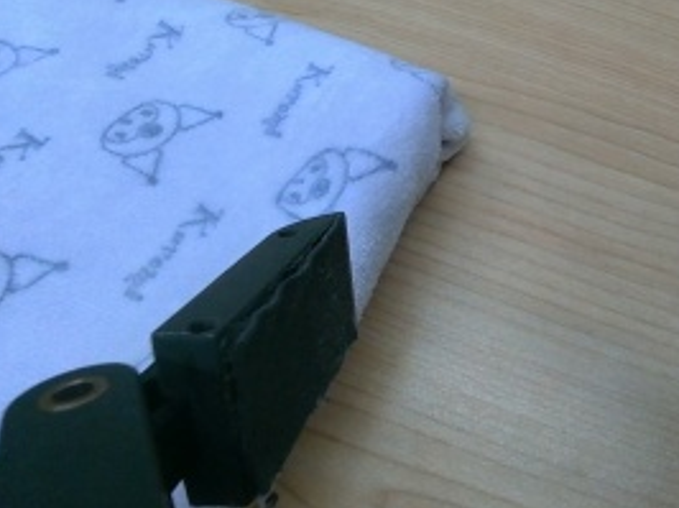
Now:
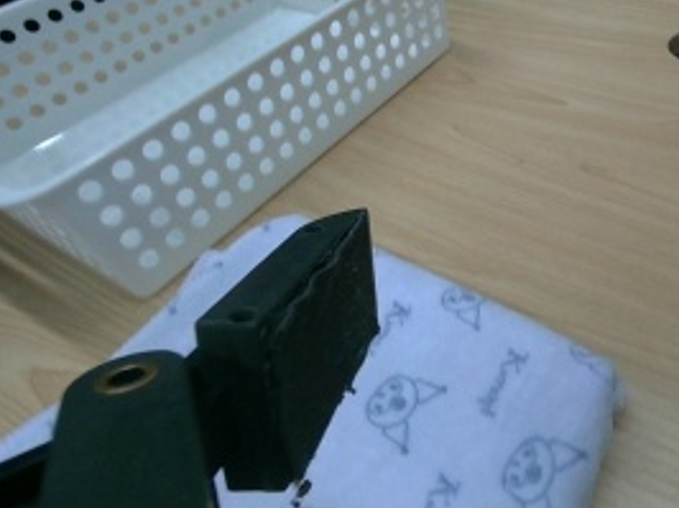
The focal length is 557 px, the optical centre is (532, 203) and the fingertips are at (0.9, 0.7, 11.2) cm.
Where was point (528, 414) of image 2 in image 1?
[323, 126]
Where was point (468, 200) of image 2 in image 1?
out of view
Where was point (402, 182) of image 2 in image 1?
out of view
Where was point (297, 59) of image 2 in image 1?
out of view
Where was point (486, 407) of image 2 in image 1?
[271, 127]
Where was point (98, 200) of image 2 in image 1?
out of view
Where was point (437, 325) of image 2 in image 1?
[217, 44]
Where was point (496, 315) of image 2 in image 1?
[298, 31]
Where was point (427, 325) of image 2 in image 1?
[204, 45]
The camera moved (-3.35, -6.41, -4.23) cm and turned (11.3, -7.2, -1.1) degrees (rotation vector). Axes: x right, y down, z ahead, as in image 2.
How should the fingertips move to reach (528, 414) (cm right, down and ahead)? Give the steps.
Match in image 1: (323, 126)
Lens distortion: small
With the camera's turn undone = (323, 126) rotated by (-11.3, 7.2, 1.1) degrees = (402, 234)
Shift in y = 234 - 414 = -180 px
Pixels from centre = 234 - 203 = 31 px
Depth = (focal length * move down - pixels from centre * move ahead) / shift = (557 * (-6.41) - 31 * (-4.23)) / (-180) = (-3570.37 - (-131.13)) / (-180) = -3439.24 / (-180) = 19.1 cm
Right of the camera = (x - centre x) * depth / focal length = (528 - 532) * 19.1 / 557 = -0.1 cm
Down from the camera = (y - centre y) * depth / focal length = (414 - 203) * 19.1 / 557 = 7.2 cm
From the fingertips = (right, down, depth) - fingertips = (-0.1, 7.2, 19.1) - (0.9, 0.7, 11.2) = (-1.0, 6.5, 7.9) cm
Is that point where the fingertips would close? no
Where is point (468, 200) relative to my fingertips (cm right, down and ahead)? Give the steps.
Match in image 1: out of view, so can't triangulate
Depth by eye ~ 30.9 cm
Right of the camera = (x - centre x) * depth / focal length = (468 - 532) * 30.9 / 557 = -3.6 cm
Down from the camera = (y - centre y) * depth / focal length = (200 - 203) * 30.9 / 557 = -0.2 cm
From the fingertips = (right, down, depth) - fingertips = (-3.6, -0.2, 30.9) - (0.9, 0.7, 11.2) = (-4.5, -0.9, 19.7) cm
Is that point where the fingertips would close? no
